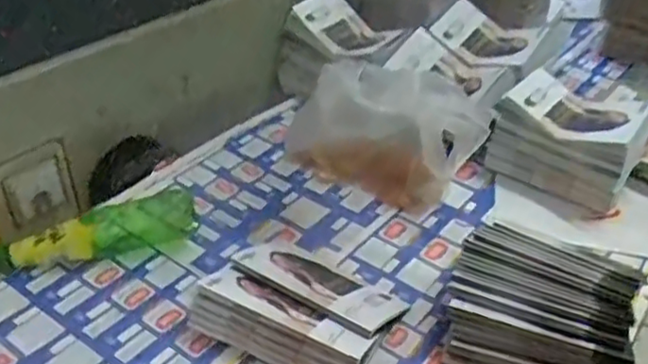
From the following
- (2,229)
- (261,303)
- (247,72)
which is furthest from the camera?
(247,72)

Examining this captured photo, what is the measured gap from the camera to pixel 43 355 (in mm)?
647

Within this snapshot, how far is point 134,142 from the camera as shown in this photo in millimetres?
888

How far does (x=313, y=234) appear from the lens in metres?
0.80

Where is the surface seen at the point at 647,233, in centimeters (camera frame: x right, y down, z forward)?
(43.0, 6.8, 85.0)

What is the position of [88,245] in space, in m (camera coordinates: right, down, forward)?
(-0.254, 0.070, 0.722)

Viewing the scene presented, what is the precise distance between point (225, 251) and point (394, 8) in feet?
2.16

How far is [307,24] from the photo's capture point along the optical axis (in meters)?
1.07

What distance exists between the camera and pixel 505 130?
88.9 centimetres

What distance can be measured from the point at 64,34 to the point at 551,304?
25.51 inches

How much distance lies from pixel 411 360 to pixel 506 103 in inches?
16.77

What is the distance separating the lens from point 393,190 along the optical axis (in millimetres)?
876

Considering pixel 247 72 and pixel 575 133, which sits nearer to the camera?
pixel 575 133

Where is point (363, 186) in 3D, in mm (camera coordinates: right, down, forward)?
(53, 6, 885)

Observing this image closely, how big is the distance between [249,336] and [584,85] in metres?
0.86

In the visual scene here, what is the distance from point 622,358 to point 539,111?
394 millimetres

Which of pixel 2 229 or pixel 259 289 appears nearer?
pixel 259 289

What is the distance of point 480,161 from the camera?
0.91 m

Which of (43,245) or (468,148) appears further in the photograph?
(468,148)

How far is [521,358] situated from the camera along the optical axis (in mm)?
626

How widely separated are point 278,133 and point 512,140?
0.34 metres

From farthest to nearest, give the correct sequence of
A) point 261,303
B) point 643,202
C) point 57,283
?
point 643,202
point 57,283
point 261,303

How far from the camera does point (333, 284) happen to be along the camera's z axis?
2.273 feet
